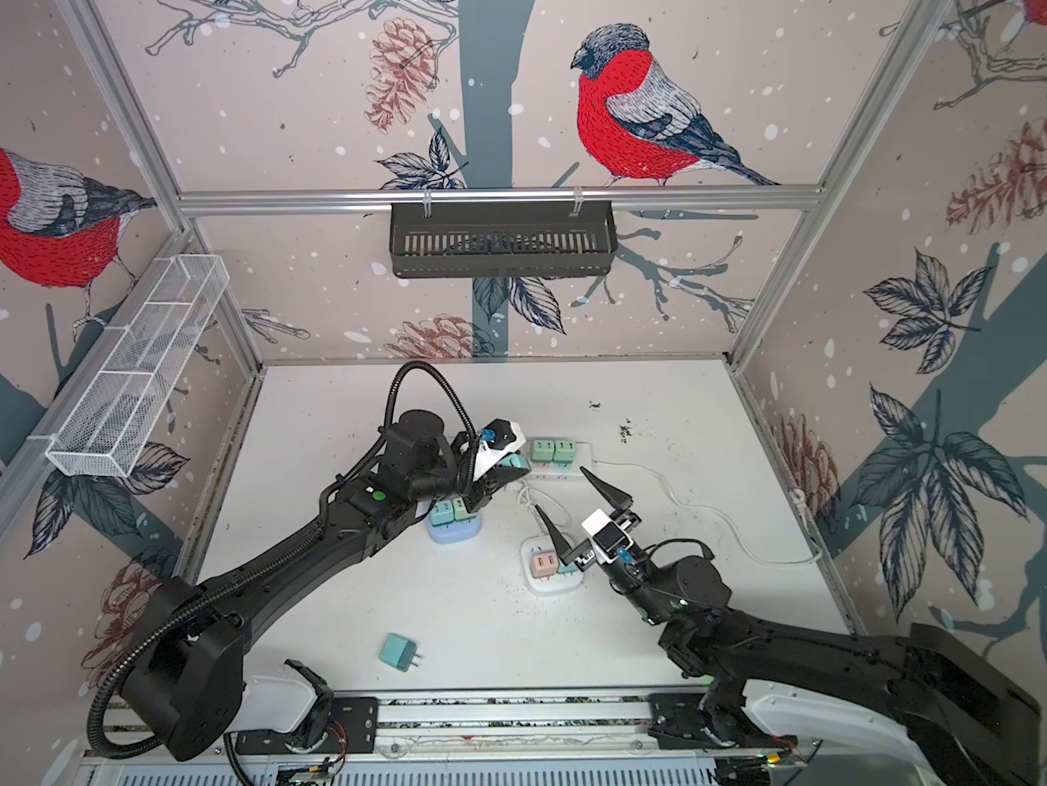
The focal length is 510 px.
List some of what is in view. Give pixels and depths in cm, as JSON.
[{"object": "teal charger front lowest", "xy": [401, 653], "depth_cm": 79.4}, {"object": "black hanging basket", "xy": [474, 239], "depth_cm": 107.1}]
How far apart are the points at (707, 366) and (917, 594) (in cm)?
60.4
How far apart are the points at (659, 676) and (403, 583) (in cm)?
44.1
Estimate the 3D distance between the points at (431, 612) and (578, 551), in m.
0.344
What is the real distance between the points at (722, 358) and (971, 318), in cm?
60.9
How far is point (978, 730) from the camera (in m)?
0.419
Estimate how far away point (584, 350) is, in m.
1.257
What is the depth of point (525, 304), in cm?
117.3
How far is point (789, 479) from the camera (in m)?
1.074
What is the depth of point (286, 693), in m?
0.589
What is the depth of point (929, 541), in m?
0.736
